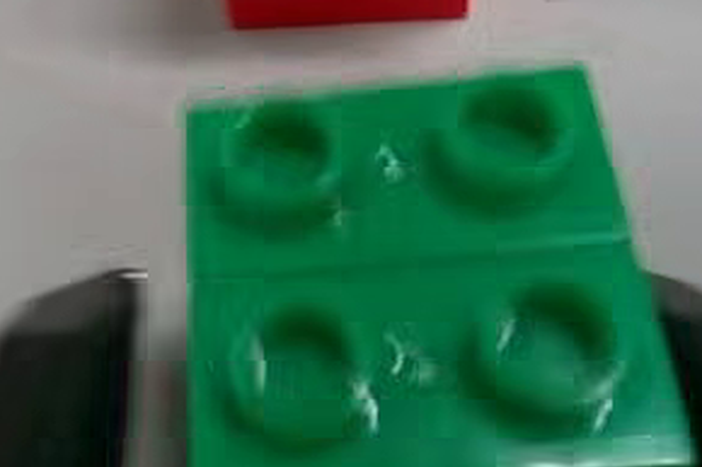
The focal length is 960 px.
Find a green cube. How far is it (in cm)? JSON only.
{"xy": [434, 388], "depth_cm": 7.1}
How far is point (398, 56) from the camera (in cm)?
11.9
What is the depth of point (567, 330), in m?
0.074
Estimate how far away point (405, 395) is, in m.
0.071
